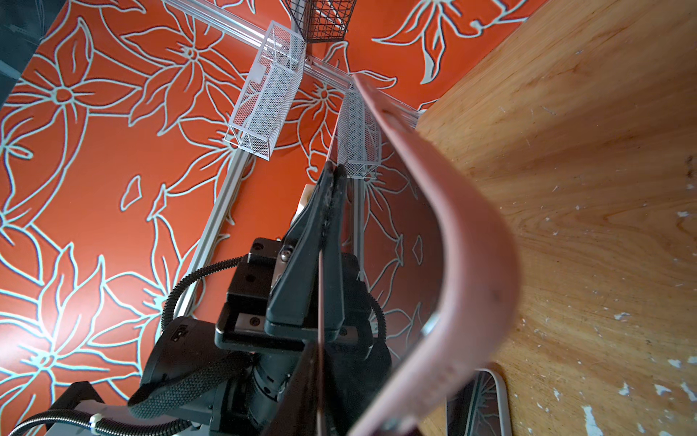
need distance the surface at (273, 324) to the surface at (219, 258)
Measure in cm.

About 55.9 cm apart.

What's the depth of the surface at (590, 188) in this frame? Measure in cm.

That's 22.3 cm.

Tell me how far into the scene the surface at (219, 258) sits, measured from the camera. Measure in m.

Approximately 0.615 m.

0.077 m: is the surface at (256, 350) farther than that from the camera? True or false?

True

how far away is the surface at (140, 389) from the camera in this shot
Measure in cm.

That's 17.2 cm.

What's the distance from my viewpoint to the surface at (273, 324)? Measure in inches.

Estimated at 5.1 in.

